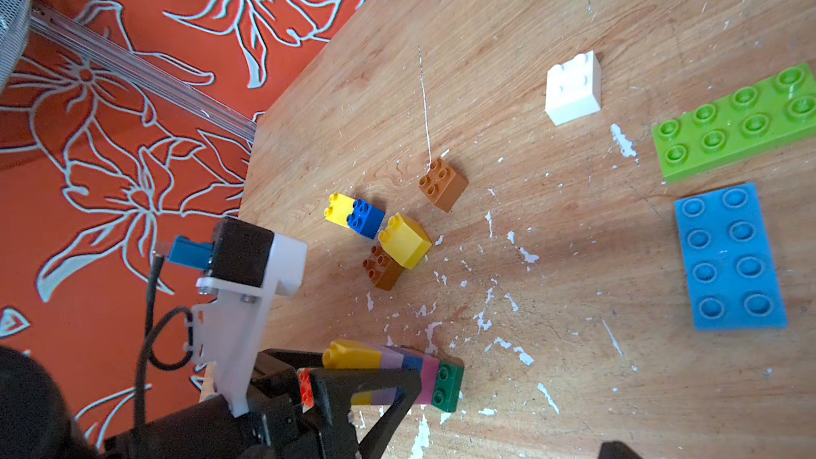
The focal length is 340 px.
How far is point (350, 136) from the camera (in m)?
0.470
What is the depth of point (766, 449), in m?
0.144
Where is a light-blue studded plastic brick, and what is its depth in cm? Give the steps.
Pixel: (733, 285)
Edge pixels: (714, 191), (742, 328)
Size in the image = √((742 - 714)² + (328 - 191)²) = 140 px
Actual size ≈ 6.4 cm
Depth = focal length · actual size / size in the image = 340 · 6.4 / 140 = 15.5 cm
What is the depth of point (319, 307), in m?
0.415
